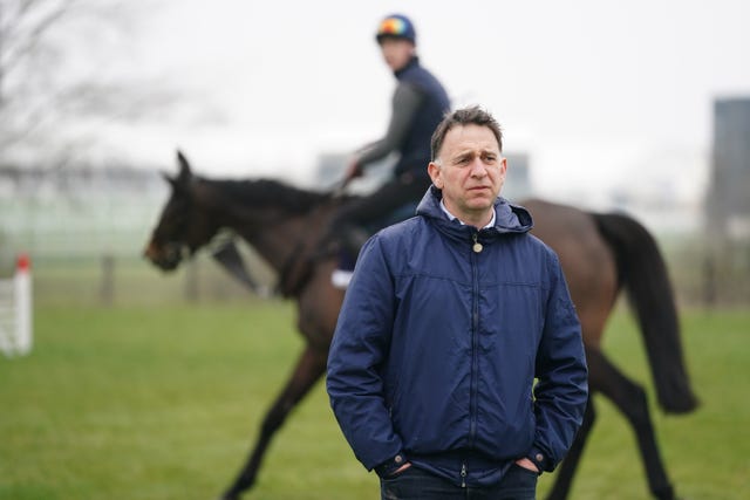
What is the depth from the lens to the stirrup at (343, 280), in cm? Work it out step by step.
Edge pixels: (331, 276), (352, 276)
True span across the line of sight ≈ 15.0 cm
Apparent span = 352 − 331 = 21 px
Focal length ≈ 1820 px
Depth = focal length × true span ÷ apparent span = 1820 × 15.0 ÷ 21 = 1300.0 cm
